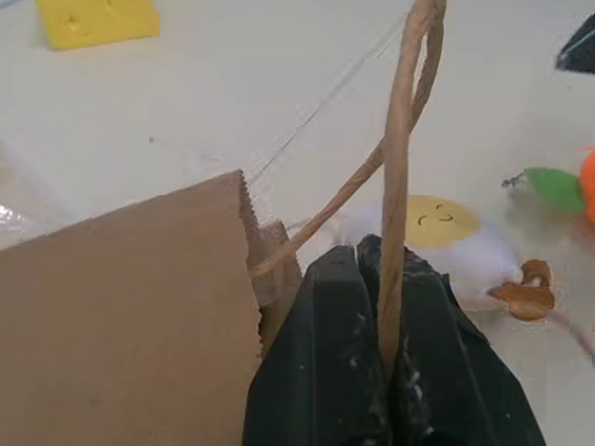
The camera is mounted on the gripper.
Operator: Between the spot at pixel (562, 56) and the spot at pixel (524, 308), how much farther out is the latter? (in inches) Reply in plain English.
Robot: By about 3.1 inches.
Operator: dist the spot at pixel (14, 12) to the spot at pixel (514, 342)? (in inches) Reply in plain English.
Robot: approx 22.3 inches
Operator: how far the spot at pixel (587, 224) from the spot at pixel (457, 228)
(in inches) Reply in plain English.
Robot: Just about 4.1 inches.
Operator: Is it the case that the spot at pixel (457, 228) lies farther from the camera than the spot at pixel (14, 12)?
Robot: No.
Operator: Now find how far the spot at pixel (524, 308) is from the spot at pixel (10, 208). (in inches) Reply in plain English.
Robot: About 11.5 inches.
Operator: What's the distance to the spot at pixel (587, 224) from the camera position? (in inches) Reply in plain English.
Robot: 12.2 inches from the camera.
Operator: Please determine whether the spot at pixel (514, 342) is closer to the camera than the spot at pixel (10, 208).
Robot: Yes.
